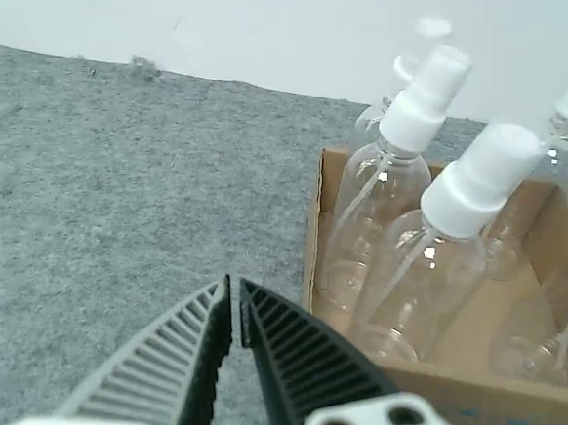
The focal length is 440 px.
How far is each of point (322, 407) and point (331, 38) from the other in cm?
45.7

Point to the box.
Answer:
(435,384)

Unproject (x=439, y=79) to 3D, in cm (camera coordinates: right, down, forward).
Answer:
(6.4, -5.4, 18.2)

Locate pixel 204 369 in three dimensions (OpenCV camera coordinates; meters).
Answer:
(-0.018, 0.035, 0.098)

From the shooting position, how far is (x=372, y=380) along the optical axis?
0.087m

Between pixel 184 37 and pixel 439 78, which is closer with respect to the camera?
pixel 439 78

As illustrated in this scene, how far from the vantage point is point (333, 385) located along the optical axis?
86 mm

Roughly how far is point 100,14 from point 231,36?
0.494 feet

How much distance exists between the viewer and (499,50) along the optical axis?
45.9 centimetres

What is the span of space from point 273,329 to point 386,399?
1.48 inches

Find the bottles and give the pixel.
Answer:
(475,185)

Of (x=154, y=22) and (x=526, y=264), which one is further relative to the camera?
(x=154, y=22)

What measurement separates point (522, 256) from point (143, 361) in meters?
0.329

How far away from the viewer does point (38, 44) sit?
1.728 feet

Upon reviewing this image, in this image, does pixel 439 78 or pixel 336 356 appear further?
pixel 439 78

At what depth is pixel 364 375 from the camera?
0.089 m

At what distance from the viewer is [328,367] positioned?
9.4cm

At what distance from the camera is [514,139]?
13.7 cm

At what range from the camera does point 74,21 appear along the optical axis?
50.9 cm
